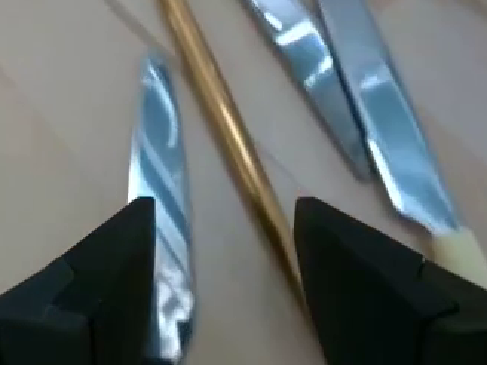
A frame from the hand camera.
How far forward along the approach axis does the silver blade near (x=398, y=147) sit relative to the gripper's fingertips? (in millimetres) Answer: 34
How far ahead of the fingertips is the pale yellow handle near (x=458, y=254), measured along the gripper's pointing direction? (in millimetres) Answer: 15
The pale yellow handle near (x=458, y=254): lateral and vertical shift needed to align the TCP? (in millimetres) Positive means right and up. Answer: [+65, -20]
left or right to line up w/ the silver blade near (x=398, y=147)? Answer: right
